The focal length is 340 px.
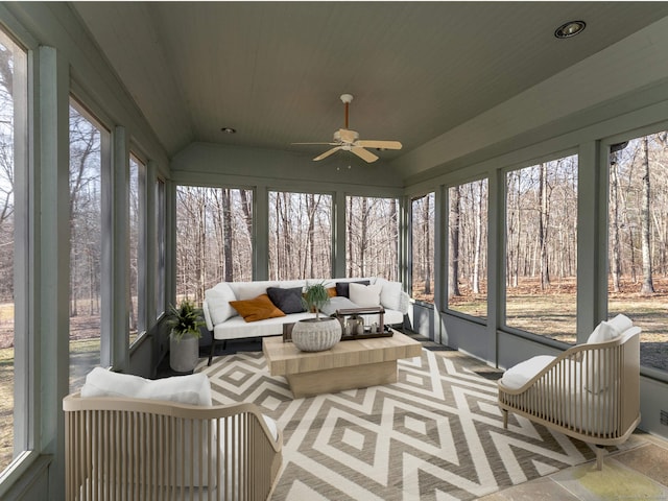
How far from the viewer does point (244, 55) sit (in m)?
2.66

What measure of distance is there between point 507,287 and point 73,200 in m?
4.16

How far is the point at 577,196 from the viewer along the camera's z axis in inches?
126

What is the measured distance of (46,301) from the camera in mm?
1573

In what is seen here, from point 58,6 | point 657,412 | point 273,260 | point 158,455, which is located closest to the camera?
point 158,455

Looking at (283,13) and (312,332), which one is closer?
(283,13)

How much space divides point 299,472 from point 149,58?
304 cm

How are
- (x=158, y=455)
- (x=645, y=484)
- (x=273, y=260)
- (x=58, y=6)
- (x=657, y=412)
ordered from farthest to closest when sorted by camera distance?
(x=273, y=260)
(x=657, y=412)
(x=645, y=484)
(x=58, y=6)
(x=158, y=455)

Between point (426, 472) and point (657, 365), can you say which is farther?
point (657, 365)

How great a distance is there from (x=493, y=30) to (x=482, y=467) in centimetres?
288

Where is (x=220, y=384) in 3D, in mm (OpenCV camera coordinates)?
(-1157, 1370, 3471)

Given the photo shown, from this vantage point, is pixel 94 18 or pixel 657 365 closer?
pixel 94 18

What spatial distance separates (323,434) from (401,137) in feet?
12.2

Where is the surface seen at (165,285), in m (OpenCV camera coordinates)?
(-2.35, 0.49, 4.74)

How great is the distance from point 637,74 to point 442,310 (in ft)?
11.2

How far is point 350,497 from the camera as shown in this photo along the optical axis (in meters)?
1.89

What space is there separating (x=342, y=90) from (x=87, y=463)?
3228 millimetres

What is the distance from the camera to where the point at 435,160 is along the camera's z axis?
489 centimetres

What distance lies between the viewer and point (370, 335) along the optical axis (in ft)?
11.8

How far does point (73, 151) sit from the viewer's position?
2.00 metres

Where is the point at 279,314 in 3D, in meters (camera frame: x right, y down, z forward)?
(-0.72, 0.84, 4.46)

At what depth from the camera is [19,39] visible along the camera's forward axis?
1.43 metres

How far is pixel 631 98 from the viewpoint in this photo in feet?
8.58
